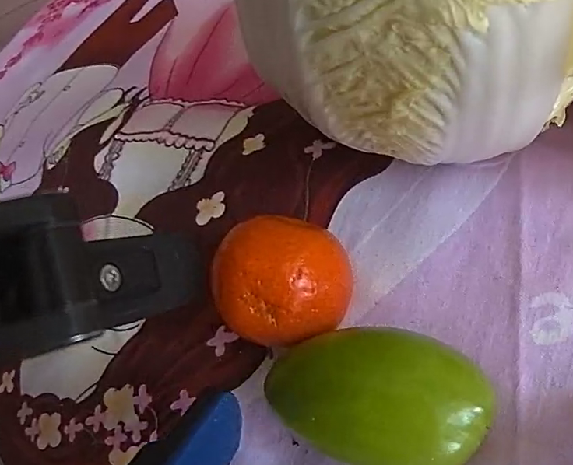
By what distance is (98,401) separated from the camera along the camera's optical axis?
16.2cm

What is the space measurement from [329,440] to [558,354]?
64 millimetres

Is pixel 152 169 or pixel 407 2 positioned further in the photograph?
pixel 152 169

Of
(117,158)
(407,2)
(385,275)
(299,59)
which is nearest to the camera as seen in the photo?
(407,2)

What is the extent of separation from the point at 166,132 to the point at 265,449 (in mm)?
140

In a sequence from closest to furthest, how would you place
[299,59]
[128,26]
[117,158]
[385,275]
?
[299,59]
[385,275]
[117,158]
[128,26]

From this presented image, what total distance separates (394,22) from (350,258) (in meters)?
0.080

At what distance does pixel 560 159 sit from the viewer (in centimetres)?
13.3

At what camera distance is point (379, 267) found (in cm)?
14.3

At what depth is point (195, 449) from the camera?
0.094 metres

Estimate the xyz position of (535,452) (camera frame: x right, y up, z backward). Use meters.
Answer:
(0.059, -0.056, -0.099)

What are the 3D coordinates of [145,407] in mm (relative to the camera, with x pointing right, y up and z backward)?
(-51, -57, -152)

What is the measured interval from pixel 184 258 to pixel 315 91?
2.20 inches

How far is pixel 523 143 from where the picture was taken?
123 millimetres

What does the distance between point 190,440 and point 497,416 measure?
0.249 feet

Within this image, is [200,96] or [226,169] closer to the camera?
[226,169]

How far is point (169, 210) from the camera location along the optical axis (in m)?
0.187

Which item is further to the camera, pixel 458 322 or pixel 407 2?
pixel 458 322

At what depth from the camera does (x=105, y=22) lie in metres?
0.315

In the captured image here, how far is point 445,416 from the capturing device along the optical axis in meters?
0.092

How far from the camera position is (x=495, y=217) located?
13.4 centimetres

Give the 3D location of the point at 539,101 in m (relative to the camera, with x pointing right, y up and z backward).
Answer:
(0.058, 0.032, -0.099)

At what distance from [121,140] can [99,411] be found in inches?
4.72
